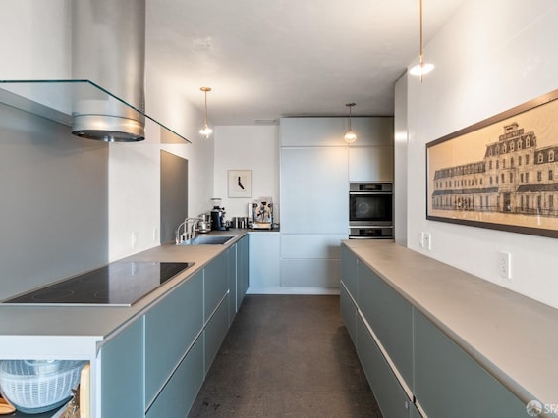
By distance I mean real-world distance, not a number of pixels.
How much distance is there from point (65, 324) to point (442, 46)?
2598mm

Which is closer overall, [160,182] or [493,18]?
[493,18]

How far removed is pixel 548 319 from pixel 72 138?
2.29 metres

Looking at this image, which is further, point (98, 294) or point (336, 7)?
point (336, 7)

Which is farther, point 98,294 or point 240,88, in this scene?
point 240,88

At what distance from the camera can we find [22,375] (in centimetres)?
108

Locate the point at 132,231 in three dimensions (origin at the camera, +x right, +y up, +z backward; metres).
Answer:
(-1.12, -0.17, -2.51)

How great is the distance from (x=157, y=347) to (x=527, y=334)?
4.54 feet

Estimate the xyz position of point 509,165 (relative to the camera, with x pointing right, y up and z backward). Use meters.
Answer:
(1.08, 0.20, -1.55)

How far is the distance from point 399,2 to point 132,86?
1588 millimetres

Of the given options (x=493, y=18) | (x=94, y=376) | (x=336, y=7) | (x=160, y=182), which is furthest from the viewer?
(x=160, y=182)

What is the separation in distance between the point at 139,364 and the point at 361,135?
13.1 ft

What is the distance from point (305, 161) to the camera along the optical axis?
456 cm

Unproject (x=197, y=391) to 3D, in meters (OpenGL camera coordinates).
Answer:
(-0.51, -1.16, -2.10)

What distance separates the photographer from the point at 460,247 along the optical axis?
200 centimetres

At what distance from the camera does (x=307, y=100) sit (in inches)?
153

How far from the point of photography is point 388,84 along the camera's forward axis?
3.38 metres

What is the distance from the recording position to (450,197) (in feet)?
6.96

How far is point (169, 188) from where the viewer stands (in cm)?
328

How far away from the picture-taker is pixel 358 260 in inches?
104

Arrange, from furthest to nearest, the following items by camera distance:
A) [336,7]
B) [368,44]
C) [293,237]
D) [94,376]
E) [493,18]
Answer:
[293,237]
[368,44]
[336,7]
[493,18]
[94,376]

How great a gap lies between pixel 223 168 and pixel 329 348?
322 cm

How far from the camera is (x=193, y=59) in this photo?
8.89 ft
